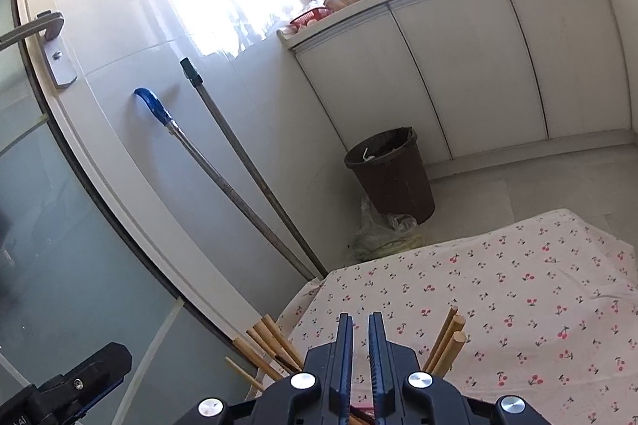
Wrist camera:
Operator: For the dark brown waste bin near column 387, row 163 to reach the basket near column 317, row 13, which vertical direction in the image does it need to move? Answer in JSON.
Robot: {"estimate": "up"}
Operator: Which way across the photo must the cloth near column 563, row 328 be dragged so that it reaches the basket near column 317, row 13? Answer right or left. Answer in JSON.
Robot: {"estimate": "left"}
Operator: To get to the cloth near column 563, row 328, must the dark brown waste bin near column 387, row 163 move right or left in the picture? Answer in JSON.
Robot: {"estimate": "right"}
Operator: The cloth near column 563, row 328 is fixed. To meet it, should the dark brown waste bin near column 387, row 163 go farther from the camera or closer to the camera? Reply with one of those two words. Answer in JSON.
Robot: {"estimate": "closer"}
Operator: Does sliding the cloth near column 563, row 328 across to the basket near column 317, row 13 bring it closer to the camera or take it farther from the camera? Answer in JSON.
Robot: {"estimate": "farther"}
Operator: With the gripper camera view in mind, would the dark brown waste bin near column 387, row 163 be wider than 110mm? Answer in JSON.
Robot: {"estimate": true}
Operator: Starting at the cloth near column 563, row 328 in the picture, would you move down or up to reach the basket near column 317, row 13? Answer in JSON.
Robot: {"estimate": "up"}
